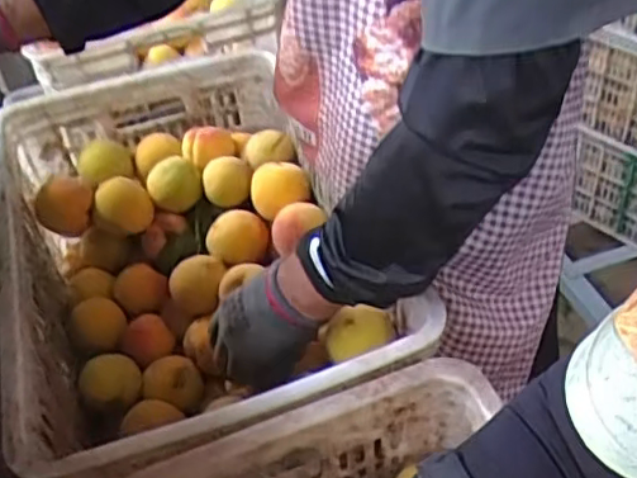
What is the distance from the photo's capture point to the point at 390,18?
54.1 centimetres

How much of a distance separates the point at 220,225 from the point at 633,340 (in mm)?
608

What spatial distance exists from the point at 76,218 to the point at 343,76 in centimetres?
42.2

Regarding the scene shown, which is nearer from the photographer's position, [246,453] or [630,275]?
[246,453]

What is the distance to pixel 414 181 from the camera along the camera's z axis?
1.624ft

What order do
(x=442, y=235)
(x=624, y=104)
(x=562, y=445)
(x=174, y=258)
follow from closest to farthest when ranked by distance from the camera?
(x=562, y=445) → (x=442, y=235) → (x=174, y=258) → (x=624, y=104)

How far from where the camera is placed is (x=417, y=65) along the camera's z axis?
1.620 ft

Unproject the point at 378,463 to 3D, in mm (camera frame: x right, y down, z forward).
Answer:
(51, 190, 623)

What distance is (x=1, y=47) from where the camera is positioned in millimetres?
614

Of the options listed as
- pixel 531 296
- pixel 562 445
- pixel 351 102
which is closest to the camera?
pixel 562 445

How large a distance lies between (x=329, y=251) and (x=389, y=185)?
0.096 metres

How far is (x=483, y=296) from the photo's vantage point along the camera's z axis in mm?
686

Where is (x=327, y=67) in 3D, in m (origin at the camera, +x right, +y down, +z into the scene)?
(0.008, -0.144, 0.624)

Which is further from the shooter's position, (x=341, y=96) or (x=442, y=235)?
(x=341, y=96)

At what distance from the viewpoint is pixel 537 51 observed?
0.443m

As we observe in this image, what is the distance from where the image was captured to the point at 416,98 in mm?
482

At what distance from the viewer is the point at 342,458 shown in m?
0.590

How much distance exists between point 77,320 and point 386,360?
424 mm

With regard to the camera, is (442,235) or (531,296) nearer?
(442,235)

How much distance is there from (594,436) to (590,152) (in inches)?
75.37

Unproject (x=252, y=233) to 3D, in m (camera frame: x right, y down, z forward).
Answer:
(-0.078, -0.006, 0.879)

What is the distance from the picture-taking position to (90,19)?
2.195 feet

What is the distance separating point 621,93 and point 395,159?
1702mm
